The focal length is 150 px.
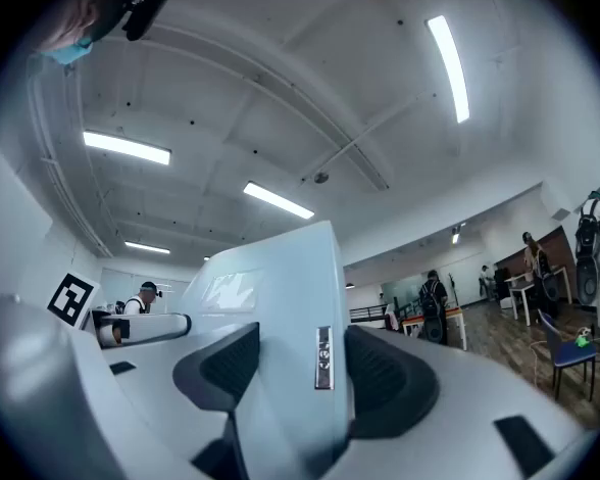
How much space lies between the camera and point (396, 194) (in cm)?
280.9

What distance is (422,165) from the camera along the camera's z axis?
244.4cm

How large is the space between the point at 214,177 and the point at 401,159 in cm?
368.1

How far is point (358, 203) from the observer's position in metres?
3.470

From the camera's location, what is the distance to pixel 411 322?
2441 mm

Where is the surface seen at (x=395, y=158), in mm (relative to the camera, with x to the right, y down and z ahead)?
(1777, -1551, 2443)

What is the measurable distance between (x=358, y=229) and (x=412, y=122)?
2.308 meters

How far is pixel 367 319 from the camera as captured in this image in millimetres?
2643

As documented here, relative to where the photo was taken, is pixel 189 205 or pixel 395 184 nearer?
pixel 395 184

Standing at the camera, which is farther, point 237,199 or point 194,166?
point 237,199

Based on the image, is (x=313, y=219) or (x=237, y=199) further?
(x=313, y=219)

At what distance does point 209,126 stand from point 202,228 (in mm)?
3259

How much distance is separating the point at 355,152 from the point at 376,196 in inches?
48.44

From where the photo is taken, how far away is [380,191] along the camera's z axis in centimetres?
311.5

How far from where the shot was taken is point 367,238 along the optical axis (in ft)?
10.186

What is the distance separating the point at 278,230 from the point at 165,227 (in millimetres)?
3459

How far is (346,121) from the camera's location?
178.9cm

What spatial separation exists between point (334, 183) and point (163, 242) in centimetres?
565.3

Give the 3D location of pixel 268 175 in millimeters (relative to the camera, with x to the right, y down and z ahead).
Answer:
(-617, -1287, 2914)

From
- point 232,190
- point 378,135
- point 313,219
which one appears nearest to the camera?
point 378,135

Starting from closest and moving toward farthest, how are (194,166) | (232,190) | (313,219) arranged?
(194,166) < (232,190) < (313,219)

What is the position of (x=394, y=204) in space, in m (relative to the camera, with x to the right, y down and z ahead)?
(1.913, -0.737, 2.807)

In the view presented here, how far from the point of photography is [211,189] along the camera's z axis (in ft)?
10.170
